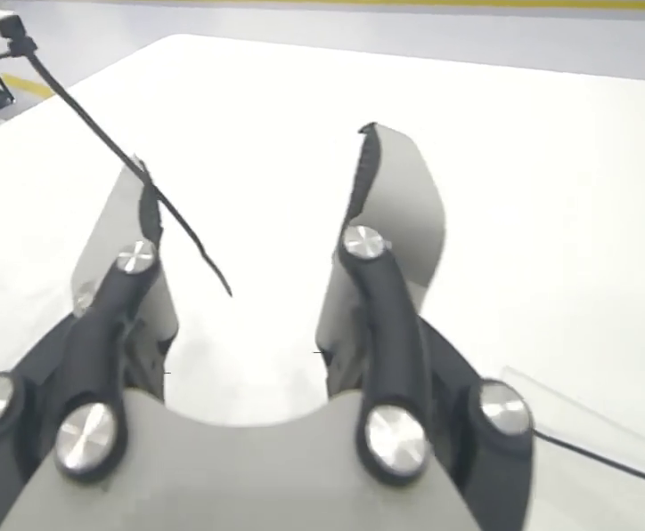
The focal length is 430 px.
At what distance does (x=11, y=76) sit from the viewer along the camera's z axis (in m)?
1.889

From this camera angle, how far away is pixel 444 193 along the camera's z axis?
33.2cm

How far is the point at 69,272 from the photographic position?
0.316m

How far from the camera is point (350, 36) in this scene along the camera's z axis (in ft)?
5.812

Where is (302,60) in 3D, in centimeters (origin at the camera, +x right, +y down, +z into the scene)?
(-2.1, -27.4, 49.4)

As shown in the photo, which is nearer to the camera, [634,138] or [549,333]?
[549,333]

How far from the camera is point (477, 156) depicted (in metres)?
0.354

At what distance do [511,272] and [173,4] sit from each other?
2.936 meters

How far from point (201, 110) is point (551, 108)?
0.358m

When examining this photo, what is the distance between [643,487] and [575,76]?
1.168 ft

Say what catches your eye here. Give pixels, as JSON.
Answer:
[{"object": "clear plastic sleeve", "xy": [641, 452]}, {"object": "black zip tie", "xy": [87, 118]}]

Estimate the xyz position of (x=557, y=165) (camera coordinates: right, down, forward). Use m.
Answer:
(0.181, -0.083, 0.336)

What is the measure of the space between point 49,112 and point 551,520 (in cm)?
62.7

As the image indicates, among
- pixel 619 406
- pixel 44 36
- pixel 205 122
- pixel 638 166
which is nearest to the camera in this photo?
pixel 619 406

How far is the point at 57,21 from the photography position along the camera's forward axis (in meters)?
2.424

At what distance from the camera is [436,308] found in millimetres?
275

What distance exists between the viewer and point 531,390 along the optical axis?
0.242 metres

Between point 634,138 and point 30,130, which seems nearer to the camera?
point 634,138
